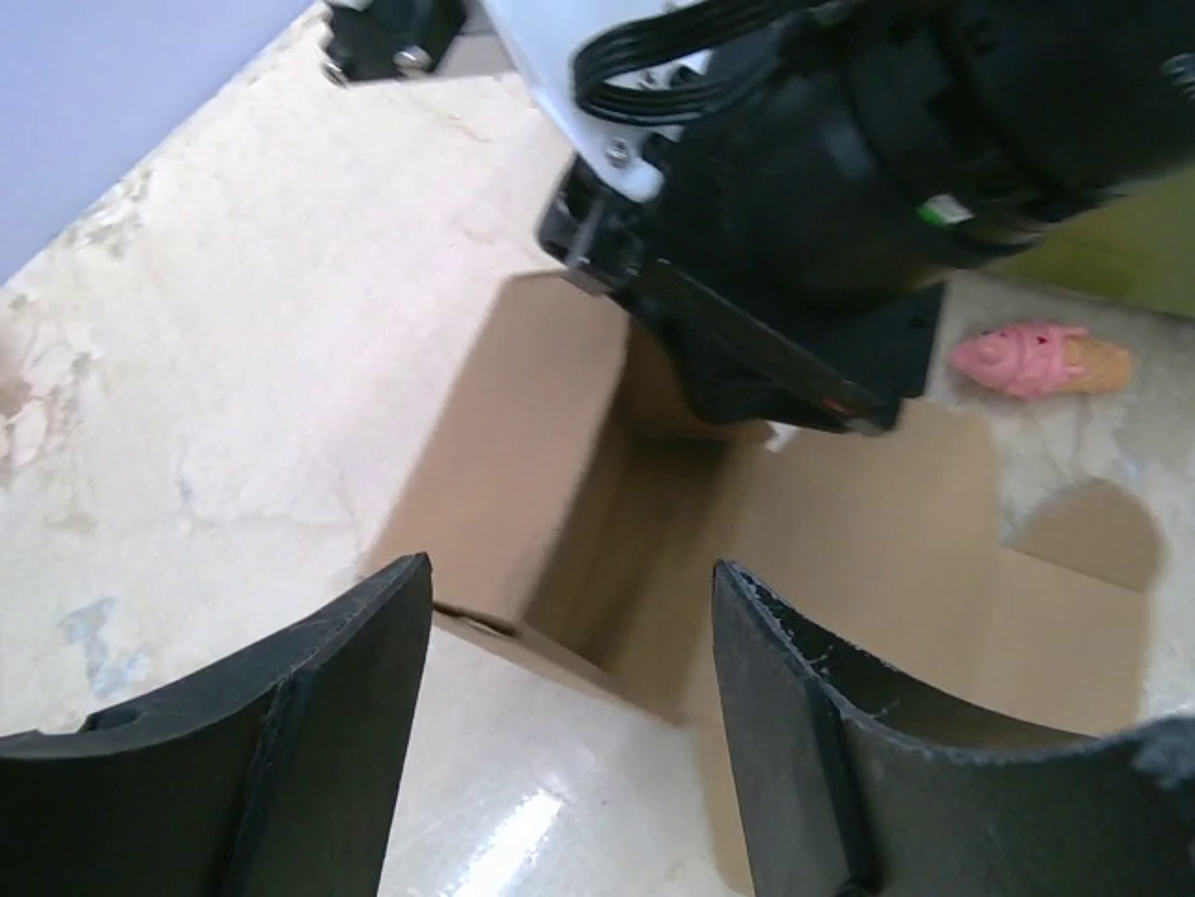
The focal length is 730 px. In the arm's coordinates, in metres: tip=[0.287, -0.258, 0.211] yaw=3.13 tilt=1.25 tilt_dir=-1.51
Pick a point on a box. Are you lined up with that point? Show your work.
Box: at (574, 505)
Where the gripper would land if lowered straight down: (663, 672)
Error right in the picture ≈ -0.006 m
Error up in the picture ≈ 0.024 m
Picture right, in the arm's axes = (cos(yaw), sin(yaw)) = (cos(3.13), sin(3.13)) = (-1.000, 0.012)
Picture up, in the arm's axes = (-sin(yaw), cos(yaw)) = (-0.012, -1.000)
Move = error right × picture right + error up × picture up = -0.006 × (-1.000, 0.012) + 0.024 × (-0.012, -1.000) = (0.006, -0.024) m
New position = tip + move = (0.287, -0.258) + (0.006, -0.024) = (0.293, -0.282) m
Length of the move = √(0.006² + (-0.024)²) = 0.025 m
Lined up (within 0.02 m)? 0.025 ≥ 0.02, so no
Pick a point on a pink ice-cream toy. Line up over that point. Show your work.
Pink ice-cream toy: at (1018, 359)
Where the gripper would land if lowered straight down: (663, 672)
Error right in the picture ≈ 0.164 m
Error up in the picture ≈ 0.132 m
Picture right, in the arm's axes = (cos(yaw), sin(yaw)) = (cos(3.13), sin(3.13)) = (-1.000, 0.012)
Picture up, in the arm's axes = (-sin(yaw), cos(yaw)) = (-0.012, -1.000)
Move = error right × picture right + error up × picture up = 0.164 × (-1.000, 0.012) + 0.132 × (-0.012, -1.000) = (-0.166, -0.130) m
New position = tip + move = (0.287, -0.258) + (-0.166, -0.130) = (0.121, -0.388) m
Length of the move = √((-0.166)² + (-0.130)²) = 0.211 m
Lined up before the move (within 0.02 m)? 0.211 ≥ 0.02, so no
